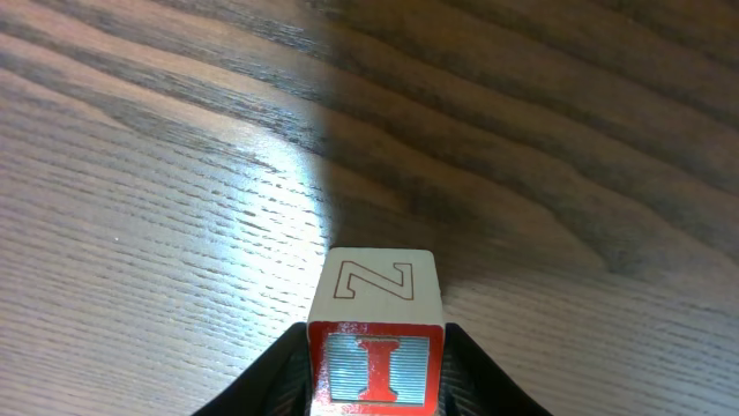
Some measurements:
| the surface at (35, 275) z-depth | 115 mm |
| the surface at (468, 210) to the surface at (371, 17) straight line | 52 mm |
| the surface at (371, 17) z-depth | 81 mm |
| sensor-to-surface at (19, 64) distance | 89 mm |
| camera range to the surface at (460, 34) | 81 mm |
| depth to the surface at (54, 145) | 97 mm |
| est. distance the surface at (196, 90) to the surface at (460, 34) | 62 mm |
